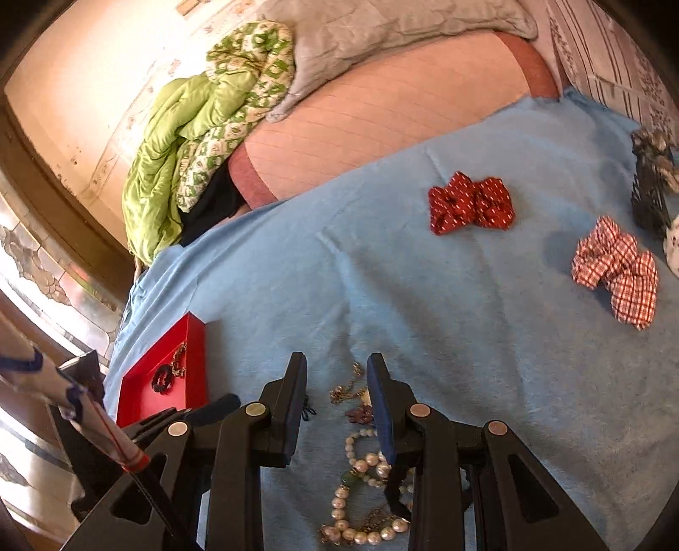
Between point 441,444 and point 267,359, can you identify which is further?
point 267,359

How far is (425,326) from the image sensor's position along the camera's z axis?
0.648 ft

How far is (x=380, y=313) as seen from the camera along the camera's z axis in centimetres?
22.8

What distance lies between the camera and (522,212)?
0.203 metres

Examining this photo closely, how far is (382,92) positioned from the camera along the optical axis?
38.1cm

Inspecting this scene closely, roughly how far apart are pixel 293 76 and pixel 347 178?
0.266 m

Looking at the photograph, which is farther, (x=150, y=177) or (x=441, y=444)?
(x=150, y=177)

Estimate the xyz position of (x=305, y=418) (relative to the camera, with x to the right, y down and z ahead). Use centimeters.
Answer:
(-2.4, 10.5, 19.9)

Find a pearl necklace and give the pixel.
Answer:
[361, 466]

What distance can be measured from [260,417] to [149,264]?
0.863 m

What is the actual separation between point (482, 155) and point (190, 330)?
487 millimetres

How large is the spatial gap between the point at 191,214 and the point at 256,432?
2.420 feet

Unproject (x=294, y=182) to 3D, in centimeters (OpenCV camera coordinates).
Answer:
(-8.7, -23.8, 52.2)

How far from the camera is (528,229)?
0.190m

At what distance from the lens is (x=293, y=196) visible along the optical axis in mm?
545

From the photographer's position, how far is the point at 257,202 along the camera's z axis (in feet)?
1.910

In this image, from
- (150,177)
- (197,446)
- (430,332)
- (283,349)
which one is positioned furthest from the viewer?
(150,177)

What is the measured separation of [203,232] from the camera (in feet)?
2.117
